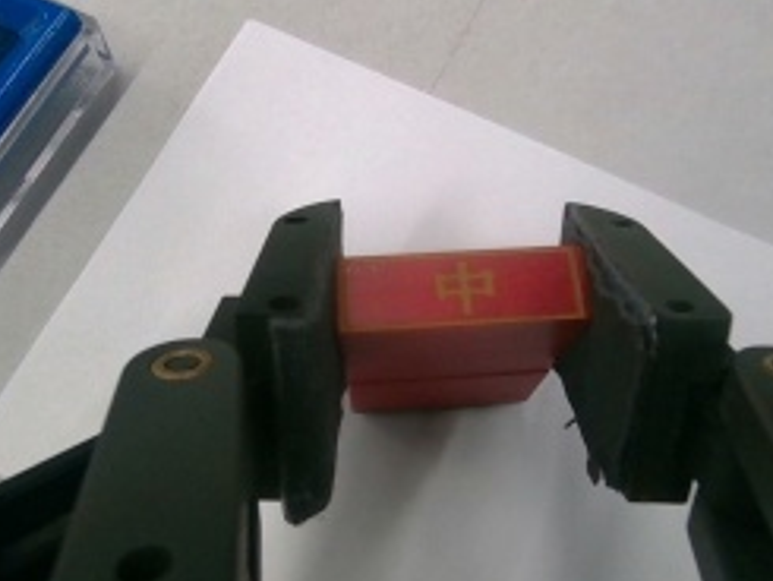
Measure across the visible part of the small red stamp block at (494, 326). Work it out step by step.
Real span ≈ 3.5 cm
Endpoints: (342, 335), (585, 322)
Apparent span = √((585 - 342)² + (335 - 322)²) = 243 px
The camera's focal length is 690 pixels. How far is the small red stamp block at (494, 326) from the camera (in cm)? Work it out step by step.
Distance from the camera = focal length · real span / apparent span = 690 · 3.5 / 243 = 9.9 cm
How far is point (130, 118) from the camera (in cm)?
14.1
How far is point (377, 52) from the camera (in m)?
0.149
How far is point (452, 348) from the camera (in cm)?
10.1
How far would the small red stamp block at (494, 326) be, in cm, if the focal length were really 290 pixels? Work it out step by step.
Distance from the camera = focal length · real span / apparent span = 290 · 3.5 / 243 = 4.2 cm
